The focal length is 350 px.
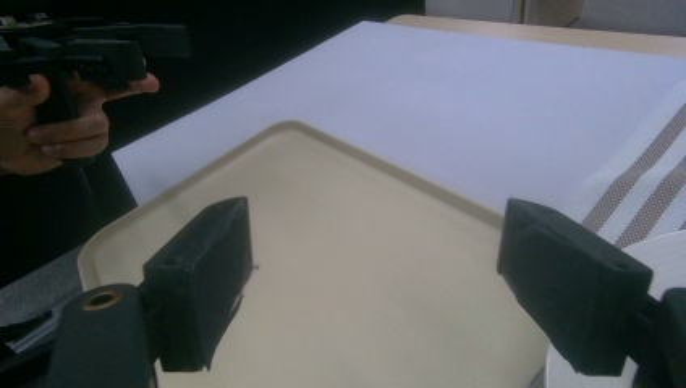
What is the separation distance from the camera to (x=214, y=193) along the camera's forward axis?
1.198 feet

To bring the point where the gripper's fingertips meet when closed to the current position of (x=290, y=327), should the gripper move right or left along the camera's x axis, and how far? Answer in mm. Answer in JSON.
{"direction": "left", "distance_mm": 44}

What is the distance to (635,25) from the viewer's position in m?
1.471

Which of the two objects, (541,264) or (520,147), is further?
(520,147)

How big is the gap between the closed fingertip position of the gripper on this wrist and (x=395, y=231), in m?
0.167

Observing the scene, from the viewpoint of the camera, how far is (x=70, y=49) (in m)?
0.216

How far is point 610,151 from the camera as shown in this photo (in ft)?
0.940

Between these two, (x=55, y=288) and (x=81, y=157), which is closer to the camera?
(x=81, y=157)

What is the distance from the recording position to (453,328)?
0.692 feet

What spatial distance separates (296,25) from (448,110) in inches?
34.37

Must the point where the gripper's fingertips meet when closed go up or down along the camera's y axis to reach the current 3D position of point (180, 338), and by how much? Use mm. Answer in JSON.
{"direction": "down", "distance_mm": 21}

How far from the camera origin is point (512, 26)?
509 mm

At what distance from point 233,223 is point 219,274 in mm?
13

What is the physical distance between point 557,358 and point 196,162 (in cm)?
39.9

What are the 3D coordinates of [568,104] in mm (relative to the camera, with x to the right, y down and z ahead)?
(223, -88, 344)

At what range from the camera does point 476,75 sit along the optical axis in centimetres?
42.5

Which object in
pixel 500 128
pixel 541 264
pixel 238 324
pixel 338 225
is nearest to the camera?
pixel 541 264

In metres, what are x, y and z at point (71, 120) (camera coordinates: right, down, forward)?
(-0.218, -0.059, 0.282)

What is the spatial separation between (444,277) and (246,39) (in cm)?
98.7

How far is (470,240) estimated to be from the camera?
0.831ft

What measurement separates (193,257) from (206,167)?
345mm

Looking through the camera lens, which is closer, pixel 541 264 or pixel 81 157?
pixel 541 264

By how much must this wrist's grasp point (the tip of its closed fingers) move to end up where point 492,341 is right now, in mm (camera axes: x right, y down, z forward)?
(77, 78, 88)

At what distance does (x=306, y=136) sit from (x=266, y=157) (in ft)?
0.171

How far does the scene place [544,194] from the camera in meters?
0.271

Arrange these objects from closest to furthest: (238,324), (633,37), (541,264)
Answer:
1. (541,264)
2. (238,324)
3. (633,37)

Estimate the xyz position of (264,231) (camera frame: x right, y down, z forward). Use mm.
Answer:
(-68, 34, 308)
